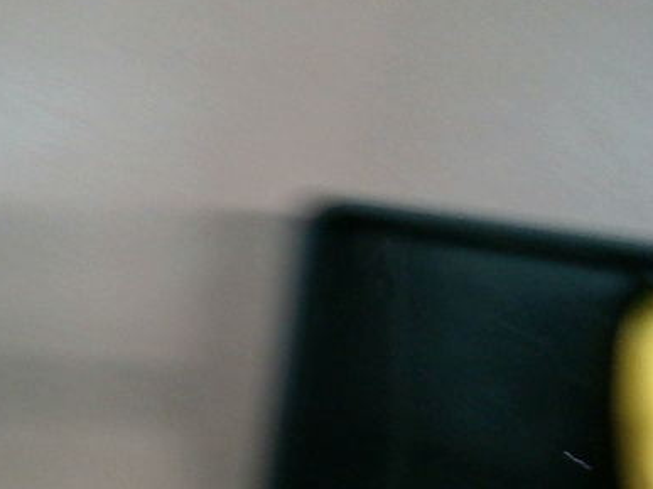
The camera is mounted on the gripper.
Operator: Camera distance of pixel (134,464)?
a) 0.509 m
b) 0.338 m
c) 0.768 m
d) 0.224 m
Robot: b
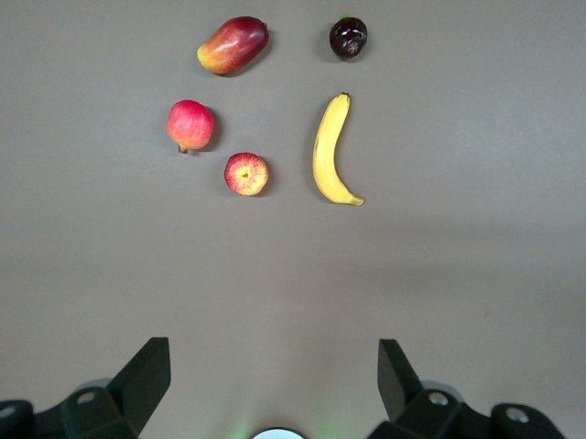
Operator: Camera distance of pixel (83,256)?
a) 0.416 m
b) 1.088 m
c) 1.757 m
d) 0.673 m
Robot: d
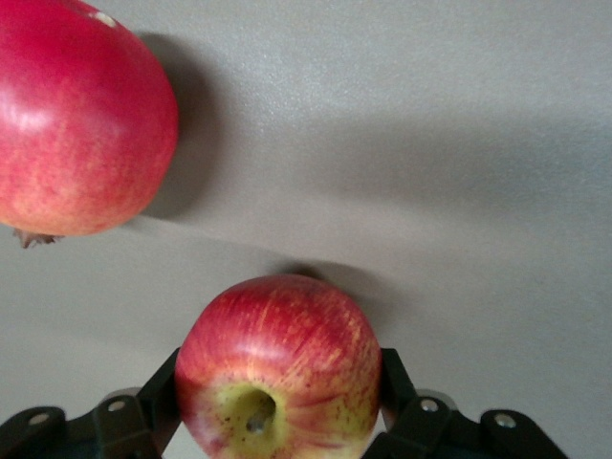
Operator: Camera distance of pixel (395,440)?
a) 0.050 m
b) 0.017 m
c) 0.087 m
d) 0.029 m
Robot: c
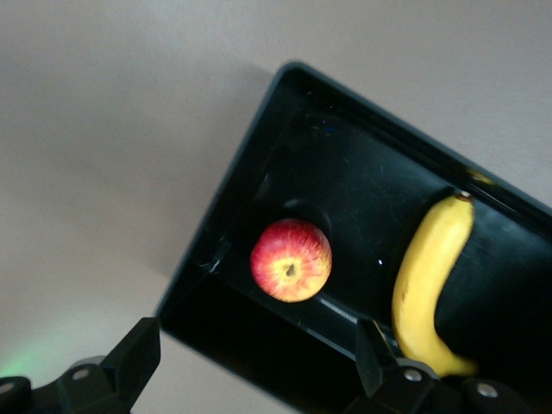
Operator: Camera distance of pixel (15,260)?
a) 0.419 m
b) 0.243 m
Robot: a
